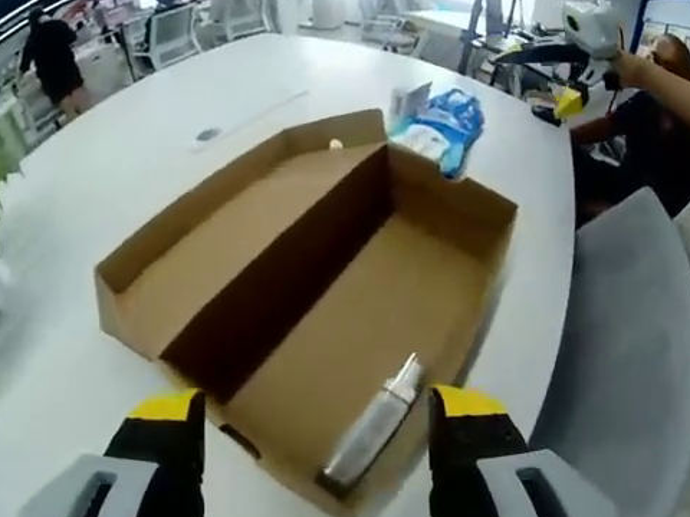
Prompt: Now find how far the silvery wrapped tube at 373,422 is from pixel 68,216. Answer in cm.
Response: 52 centimeters

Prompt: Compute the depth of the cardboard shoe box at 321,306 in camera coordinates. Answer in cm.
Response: 28 centimeters

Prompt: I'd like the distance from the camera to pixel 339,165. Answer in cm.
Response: 29 centimeters

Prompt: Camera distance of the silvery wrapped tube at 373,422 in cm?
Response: 20 centimeters

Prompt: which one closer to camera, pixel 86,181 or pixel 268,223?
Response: pixel 268,223

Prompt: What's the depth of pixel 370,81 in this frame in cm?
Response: 63 centimeters

